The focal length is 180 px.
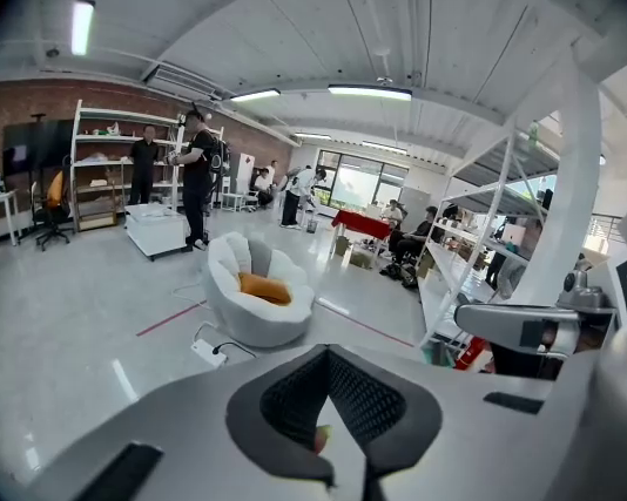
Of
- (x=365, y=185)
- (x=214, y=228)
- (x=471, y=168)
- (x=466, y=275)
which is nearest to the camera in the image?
(x=466, y=275)

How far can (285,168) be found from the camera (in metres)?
6.66

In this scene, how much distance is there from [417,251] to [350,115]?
3.44 meters

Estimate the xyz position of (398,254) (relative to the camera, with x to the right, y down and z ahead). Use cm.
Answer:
(163.5, 5.8, 318.8)

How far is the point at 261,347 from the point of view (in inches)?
40.38

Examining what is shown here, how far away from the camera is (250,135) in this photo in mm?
4830

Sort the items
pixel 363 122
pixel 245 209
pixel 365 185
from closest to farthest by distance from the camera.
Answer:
1. pixel 363 122
2. pixel 245 209
3. pixel 365 185

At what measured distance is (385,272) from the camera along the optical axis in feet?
8.66

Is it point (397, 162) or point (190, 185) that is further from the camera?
point (397, 162)

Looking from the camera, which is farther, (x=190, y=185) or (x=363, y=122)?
(x=363, y=122)

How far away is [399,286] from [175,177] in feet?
14.85

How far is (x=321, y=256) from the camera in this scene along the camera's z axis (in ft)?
9.19

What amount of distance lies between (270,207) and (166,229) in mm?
4312

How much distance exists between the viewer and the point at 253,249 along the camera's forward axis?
1.39 meters

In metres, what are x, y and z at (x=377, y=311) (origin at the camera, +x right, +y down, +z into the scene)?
(0.648, 0.621, 1.669)

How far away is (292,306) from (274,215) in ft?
13.62

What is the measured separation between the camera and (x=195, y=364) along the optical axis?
2.604 ft

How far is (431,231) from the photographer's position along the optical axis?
103.74 inches

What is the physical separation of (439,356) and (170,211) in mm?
3076

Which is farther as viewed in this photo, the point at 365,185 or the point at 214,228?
the point at 365,185

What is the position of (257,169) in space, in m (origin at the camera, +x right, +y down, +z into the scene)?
(-1.793, -2.597, 5.339)

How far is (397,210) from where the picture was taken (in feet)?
13.38

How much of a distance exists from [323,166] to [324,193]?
0.99 metres
